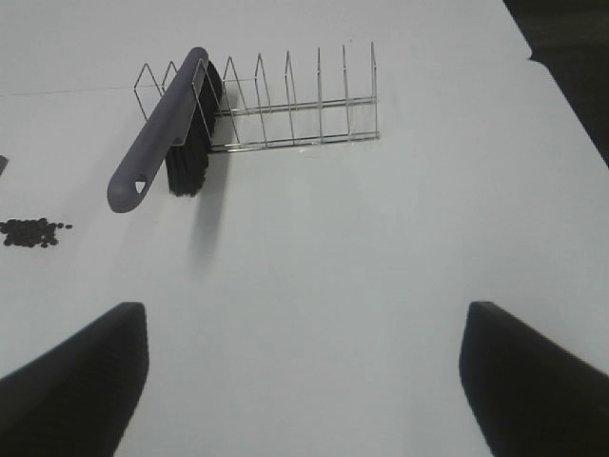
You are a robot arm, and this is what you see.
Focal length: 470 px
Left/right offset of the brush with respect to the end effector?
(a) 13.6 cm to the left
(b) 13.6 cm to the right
(a) 13.6 cm to the left
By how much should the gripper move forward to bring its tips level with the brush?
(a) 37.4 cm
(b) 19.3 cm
(a) 37.4 cm
